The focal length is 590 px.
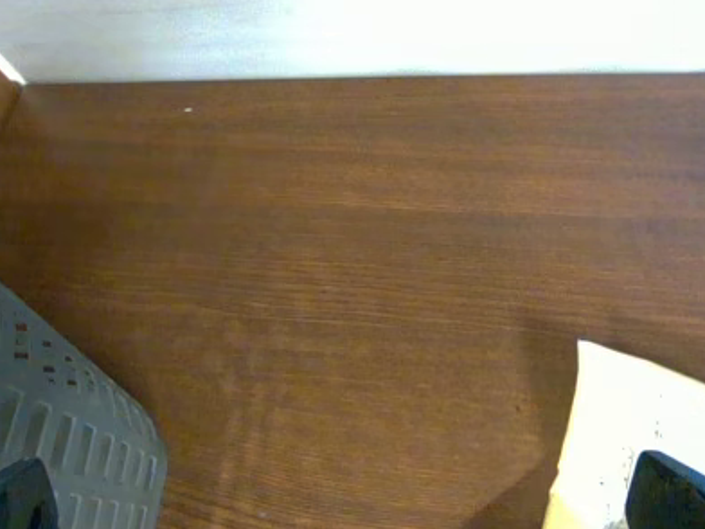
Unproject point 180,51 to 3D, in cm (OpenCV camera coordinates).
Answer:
(-17.3, -21.5, 59.2)

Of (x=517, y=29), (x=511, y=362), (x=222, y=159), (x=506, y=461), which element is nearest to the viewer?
(x=506, y=461)

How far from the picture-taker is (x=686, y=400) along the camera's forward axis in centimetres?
34.8

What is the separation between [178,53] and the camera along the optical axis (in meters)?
0.59

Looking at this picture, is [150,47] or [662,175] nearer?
[662,175]

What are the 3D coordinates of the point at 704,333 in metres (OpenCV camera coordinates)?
(0.249, 0.049, 0.413)

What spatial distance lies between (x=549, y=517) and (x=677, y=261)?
214mm

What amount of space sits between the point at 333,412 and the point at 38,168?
41.2 centimetres

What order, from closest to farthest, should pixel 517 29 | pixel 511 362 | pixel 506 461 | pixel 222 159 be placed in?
pixel 506 461, pixel 511 362, pixel 517 29, pixel 222 159

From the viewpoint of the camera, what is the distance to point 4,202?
1.926ft

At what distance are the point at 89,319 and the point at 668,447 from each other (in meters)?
0.45

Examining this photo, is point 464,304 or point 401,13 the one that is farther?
point 401,13

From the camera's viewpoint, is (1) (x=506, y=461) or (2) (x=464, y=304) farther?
(2) (x=464, y=304)

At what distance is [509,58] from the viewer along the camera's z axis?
1.760 ft

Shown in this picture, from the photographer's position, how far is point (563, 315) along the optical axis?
436 millimetres

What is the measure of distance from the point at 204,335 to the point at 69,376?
19.3 centimetres

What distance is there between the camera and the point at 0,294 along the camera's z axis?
24.3cm

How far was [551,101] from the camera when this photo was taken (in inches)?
20.76

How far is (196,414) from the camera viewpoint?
448 mm

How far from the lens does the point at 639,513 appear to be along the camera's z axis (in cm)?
9.1

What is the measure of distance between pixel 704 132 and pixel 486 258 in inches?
8.38

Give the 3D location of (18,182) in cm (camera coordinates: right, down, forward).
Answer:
(-34.4, -8.4, 59.7)

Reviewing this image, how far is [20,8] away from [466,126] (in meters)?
0.45
